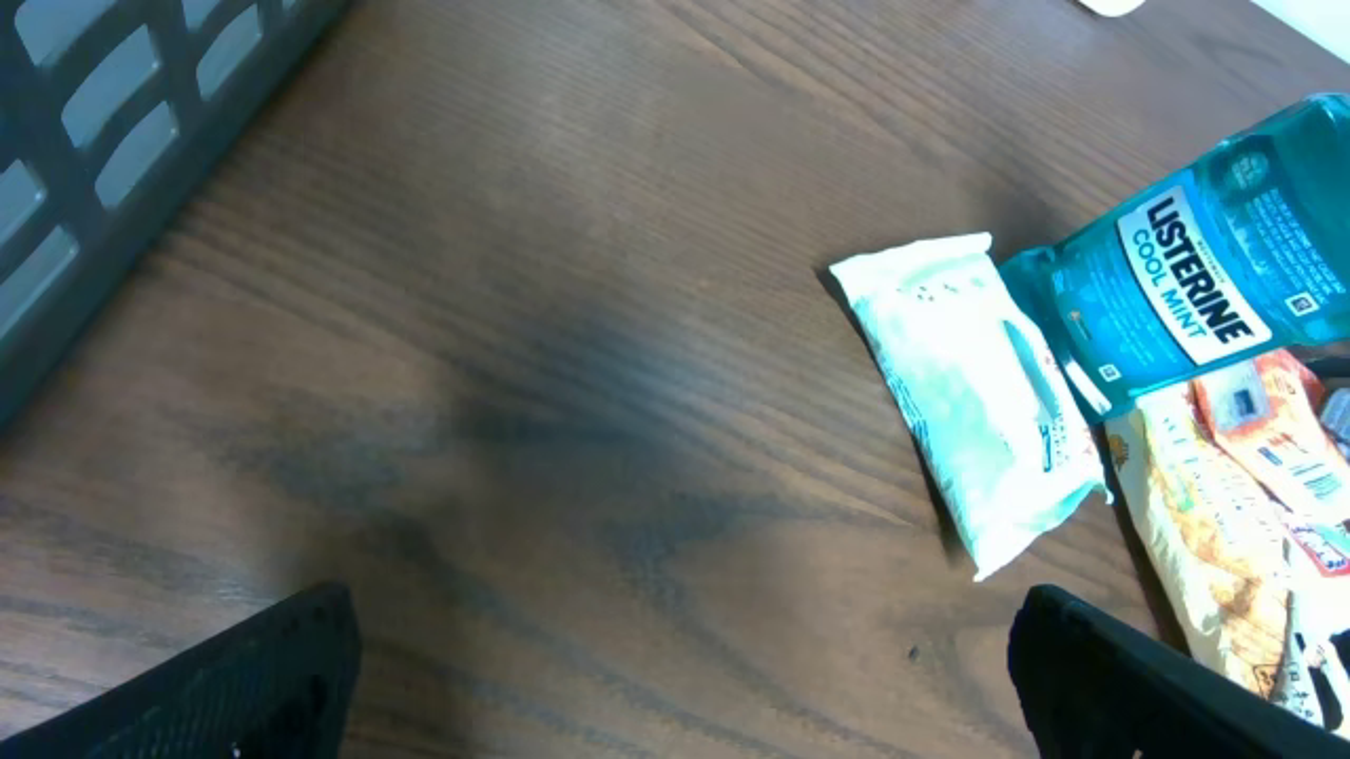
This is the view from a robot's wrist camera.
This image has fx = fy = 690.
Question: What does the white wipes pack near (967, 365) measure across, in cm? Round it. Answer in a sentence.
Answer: The width of the white wipes pack near (967, 365) is 6 cm.

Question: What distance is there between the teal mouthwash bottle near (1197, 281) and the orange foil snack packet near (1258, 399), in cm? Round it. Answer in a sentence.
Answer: The vector from the teal mouthwash bottle near (1197, 281) to the orange foil snack packet near (1258, 399) has a length of 11 cm.

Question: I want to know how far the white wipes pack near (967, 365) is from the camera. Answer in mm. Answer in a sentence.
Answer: Measured from the camera, the white wipes pack near (967, 365) is 240 mm away.

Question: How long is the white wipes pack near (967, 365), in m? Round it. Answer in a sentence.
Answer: Tip to tip, the white wipes pack near (967, 365) measures about 0.11 m.

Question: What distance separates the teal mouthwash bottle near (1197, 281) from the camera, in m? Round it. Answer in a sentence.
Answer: Relative to the camera, the teal mouthwash bottle near (1197, 281) sits at a depth of 0.22 m.

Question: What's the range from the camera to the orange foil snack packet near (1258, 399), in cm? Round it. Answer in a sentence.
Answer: The distance between the lens and the orange foil snack packet near (1258, 399) is 29 cm.

